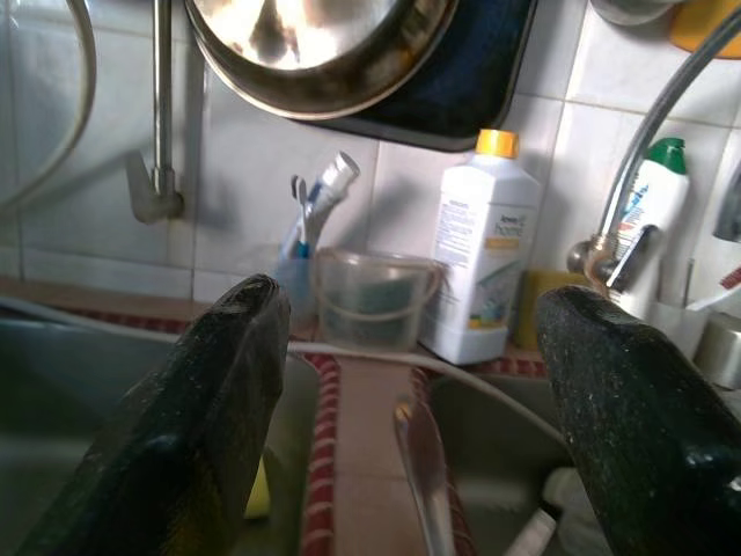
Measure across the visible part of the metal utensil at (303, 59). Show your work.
Physical span ≈ 20.9 cm
Edge pixels: (206, 59), (424, 59)
Span in pixels = 424 − 206 = 218 px
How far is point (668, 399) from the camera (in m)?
0.06
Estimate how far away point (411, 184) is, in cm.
50.4
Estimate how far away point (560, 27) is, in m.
0.47
